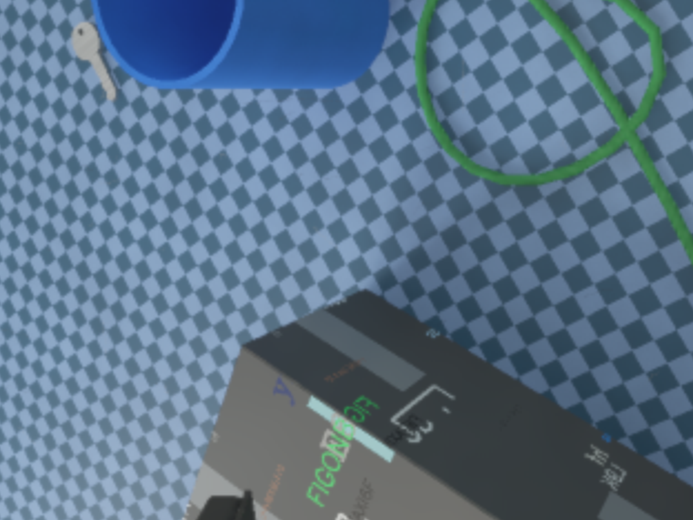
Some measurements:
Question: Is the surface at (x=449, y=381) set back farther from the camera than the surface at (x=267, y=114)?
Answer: no

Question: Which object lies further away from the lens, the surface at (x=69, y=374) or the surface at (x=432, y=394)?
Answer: surface at (x=69, y=374)

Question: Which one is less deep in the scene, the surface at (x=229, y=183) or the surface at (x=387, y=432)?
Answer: surface at (x=387, y=432)

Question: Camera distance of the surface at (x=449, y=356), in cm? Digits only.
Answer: 34.8

